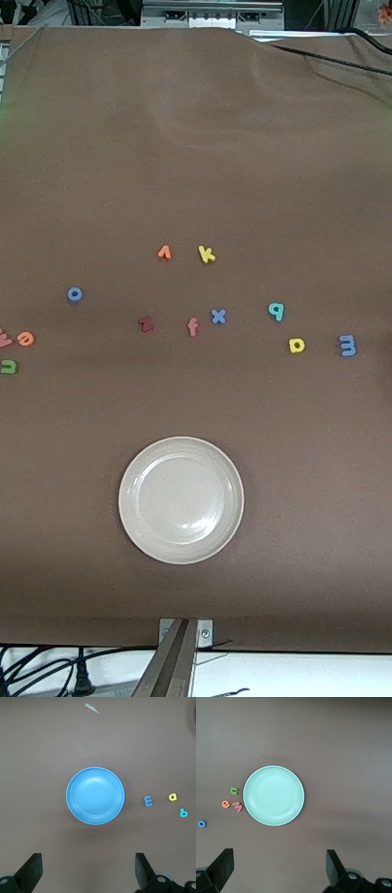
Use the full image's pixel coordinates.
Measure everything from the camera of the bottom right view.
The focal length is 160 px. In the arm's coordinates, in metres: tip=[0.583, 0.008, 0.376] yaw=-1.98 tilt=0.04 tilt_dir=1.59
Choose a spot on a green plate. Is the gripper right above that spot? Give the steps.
Green plate: at (273, 796)
Going straight down, the gripper lands at: (291, 798)
Error right in the picture ≈ -0.060 m
Error up in the picture ≈ 0.009 m
Picture right, in the arm's axes = (cos(yaw), sin(yaw)) = (cos(-1.98), sin(-1.98)) = (-0.398, -0.917)
Picture up, in the arm's axes = (-sin(yaw), cos(yaw)) = (0.917, -0.398)
Move = error right · picture right + error up · picture up = -0.060 · (-0.398, -0.917) + 0.009 · (0.917, -0.398) = (0.032, 0.051) m
Goal = tip + move = (0.583, 0.008) + (0.032, 0.051) = (0.615, 0.059) m
Length of the move = √(0.032² + 0.051²) = 0.060 m
Lined up (within 0.02 m)? 0.060 ≥ 0.02, so no
